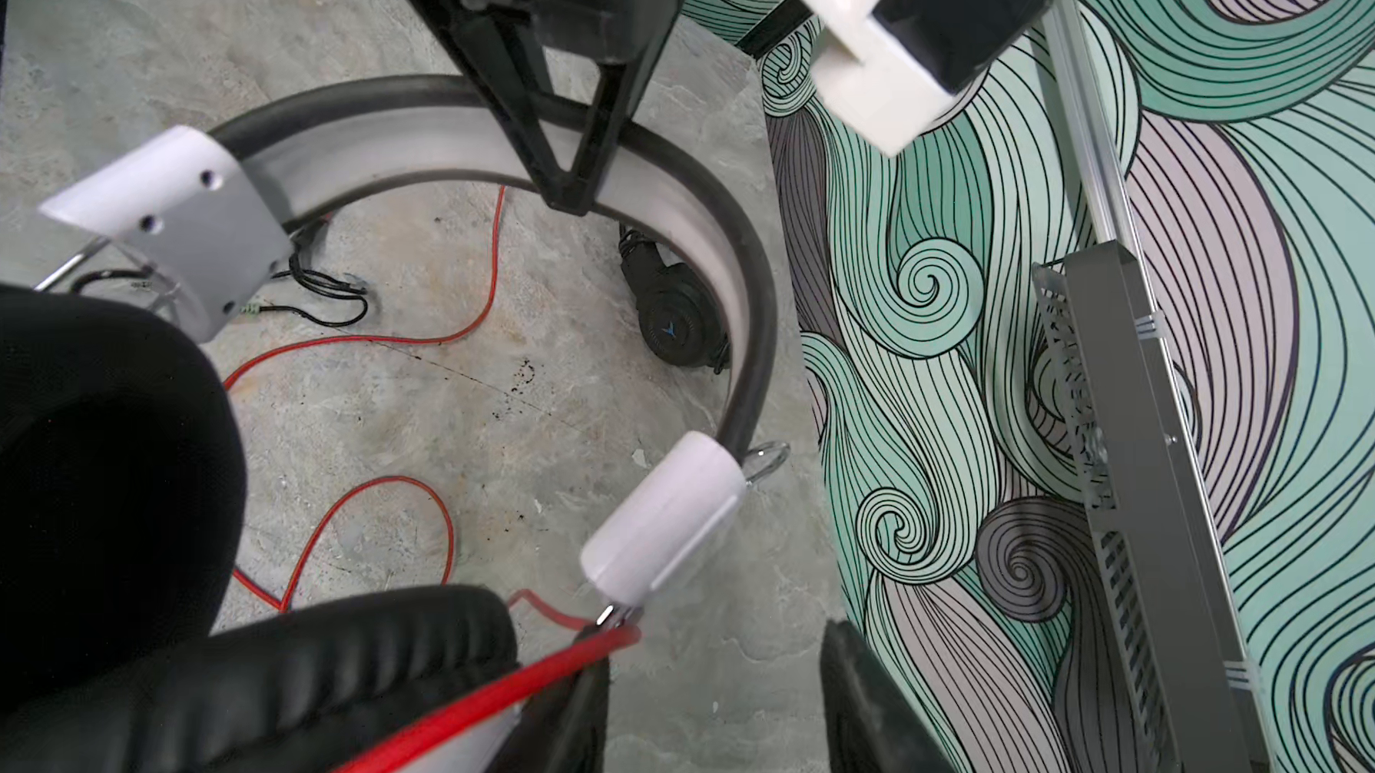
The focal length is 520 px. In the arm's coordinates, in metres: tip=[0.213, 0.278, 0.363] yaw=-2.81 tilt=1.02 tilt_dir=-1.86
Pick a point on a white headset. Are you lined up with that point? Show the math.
White headset: at (667, 515)
Where the gripper would land if lowered straight down: (330, 562)
Gap right in the image ≈ -0.003 m
Gap up in the image ≈ 0.022 m
Image right, in the arm's axes = (cos(yaw), sin(yaw)) = (cos(-2.81), sin(-2.81)) = (-0.946, -0.326)
Image up, in the arm's axes = (-sin(yaw), cos(yaw)) = (0.326, -0.946)
Move = gap right × image right + gap up × image up = -0.003 × (-0.946, -0.326) + 0.022 × (0.326, -0.946) = (0.010, -0.020) m
New position = tip + move = (0.213, 0.278) + (0.010, -0.020) = (0.223, 0.258) m
Length of the move = √(0.010² + (-0.020)²) = 0.022 m
Lined up (within 0.02 m)? 0.022 ≥ 0.02, so no
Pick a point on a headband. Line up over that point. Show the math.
Headband: at (746, 316)
Where the gripper would land if lowered straight down: (330, 562)
Gap right in the image ≈ 0.027 m
Gap up in the image ≈ 0.072 m
Image right, in the arm's axes = (cos(yaw), sin(yaw)) = (cos(-2.81), sin(-2.81)) = (-0.946, -0.326)
Image up, in the arm's axes = (-sin(yaw), cos(yaw)) = (0.326, -0.946)
Move = gap right × image right + gap up × image up = 0.027 × (-0.946, -0.326) + 0.072 × (0.326, -0.946) = (-0.002, -0.077) m
New position = tip + move = (0.213, 0.278) + (-0.002, -0.077) = (0.211, 0.201) m
Length of the move = √((-0.002)² + (-0.077)²) = 0.077 m
Lined up to begin with (within 0.02 m)? 0.077 ≥ 0.02, so no
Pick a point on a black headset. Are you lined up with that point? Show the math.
Black headset: at (675, 316)
Where the gripper would land if lowered straight down: (330, 562)
Gap right in the image ≈ 0.232 m
Gap up in the image ≈ 0.205 m
Image right, in the arm's axes = (cos(yaw), sin(yaw)) = (cos(-2.81), sin(-2.81)) = (-0.946, -0.326)
Image up, in the arm's axes = (-sin(yaw), cos(yaw)) = (0.326, -0.946)
Move = gap right × image right + gap up × image up = 0.232 × (-0.946, -0.326) + 0.205 × (0.326, -0.946) = (-0.153, -0.270) m
New position = tip + move = (0.213, 0.278) + (-0.153, -0.270) = (0.060, 0.008) m
Length of the move = √((-0.153)² + (-0.270)²) = 0.310 m
Lined up (within 0.02 m)? 0.310 ≥ 0.02, so no
